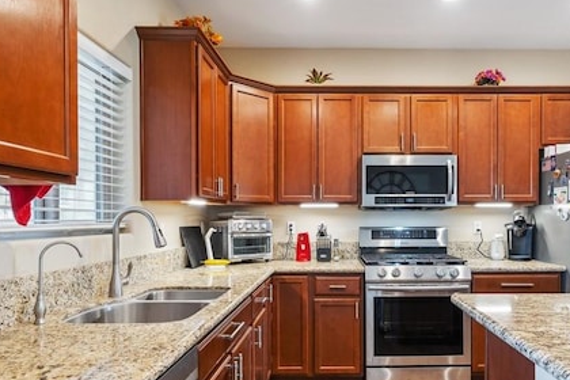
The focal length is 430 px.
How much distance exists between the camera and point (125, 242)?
8.03 ft

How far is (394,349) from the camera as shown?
3077mm

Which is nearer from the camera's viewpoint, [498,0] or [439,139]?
[498,0]

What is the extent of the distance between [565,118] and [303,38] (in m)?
2.34

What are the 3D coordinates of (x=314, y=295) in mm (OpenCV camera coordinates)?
(233, 808, 3220)

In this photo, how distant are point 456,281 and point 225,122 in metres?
2.11

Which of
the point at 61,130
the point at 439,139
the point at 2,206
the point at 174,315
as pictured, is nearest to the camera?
the point at 61,130

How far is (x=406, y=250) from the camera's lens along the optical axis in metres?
3.73

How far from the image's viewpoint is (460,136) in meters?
3.48

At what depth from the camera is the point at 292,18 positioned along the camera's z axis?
3.40 meters

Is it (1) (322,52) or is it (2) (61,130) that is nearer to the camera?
(2) (61,130)

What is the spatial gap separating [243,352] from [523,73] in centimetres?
346

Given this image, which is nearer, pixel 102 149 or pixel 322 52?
pixel 102 149

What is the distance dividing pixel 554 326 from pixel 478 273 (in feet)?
6.59

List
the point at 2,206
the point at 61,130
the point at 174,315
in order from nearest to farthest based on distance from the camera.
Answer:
1. the point at 61,130
2. the point at 2,206
3. the point at 174,315

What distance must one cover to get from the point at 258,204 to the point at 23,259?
6.96 ft

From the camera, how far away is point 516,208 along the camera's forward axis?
365 cm

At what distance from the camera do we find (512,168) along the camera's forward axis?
3.40 m

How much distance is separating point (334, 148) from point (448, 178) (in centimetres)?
99

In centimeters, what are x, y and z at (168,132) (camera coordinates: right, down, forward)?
(-66, -33, 262)

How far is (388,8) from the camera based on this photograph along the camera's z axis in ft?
10.3

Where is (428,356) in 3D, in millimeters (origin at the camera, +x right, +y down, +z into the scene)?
(1081, 1254, 3035)

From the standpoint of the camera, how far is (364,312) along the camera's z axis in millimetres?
3160
